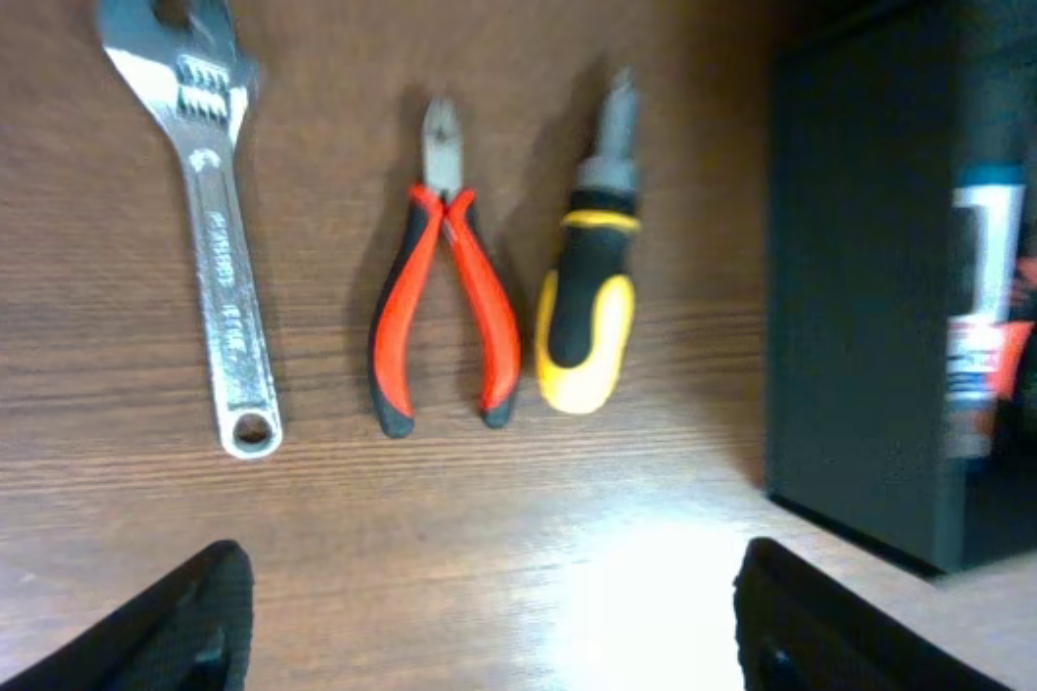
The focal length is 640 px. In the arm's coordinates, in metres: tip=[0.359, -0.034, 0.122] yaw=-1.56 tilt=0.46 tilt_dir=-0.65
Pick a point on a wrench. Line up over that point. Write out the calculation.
Wrench: pixel (188, 71)
Going straight down, the gripper lands at: (402, 419)
Error right in the image ≈ -0.060 m
Error up in the image ≈ 0.105 m
Image right, in the arm's axes = (cos(yaw), sin(yaw)) = (cos(-1.56), sin(-1.56)) = (0.011, -1.000)
Image up, in the arm's axes = (-sin(yaw), cos(yaw)) = (1.000, 0.011)
Move = error right × image right + error up × image up = -0.060 × (0.011, -1.000) + 0.105 × (1.000, 0.011) = (0.104, 0.061) m
New position = tip + move = (0.359, -0.034) + (0.104, 0.061) = (0.463, 0.027) m
Length of the move = √(0.104² + 0.061²) = 0.121 m
Already lined up (within 0.02 m)? 0.121 ≥ 0.02, so no
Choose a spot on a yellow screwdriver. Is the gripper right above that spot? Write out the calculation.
Yellow screwdriver: pixel (589, 290)
Going straight down, the gripper lands at: (402, 419)
Error right in the image ≈ 0.059 m
Error up in the image ≈ 0.043 m
Image right, in the arm's axes = (cos(yaw), sin(yaw)) = (cos(-1.56), sin(-1.56)) = (0.011, -1.000)
Image up, in the arm's axes = (-sin(yaw), cos(yaw)) = (1.000, 0.011)
Move = error right × image right + error up × image up = 0.059 × (0.011, -1.000) + 0.043 × (1.000, 0.011) = (0.044, -0.059) m
New position = tip + move = (0.359, -0.034) + (0.044, -0.059) = (0.403, -0.093) m
Length of the move = √(0.044² + (-0.059)²) = 0.074 m
Lined up (within 0.02 m)? 0.074 ≥ 0.02, so no
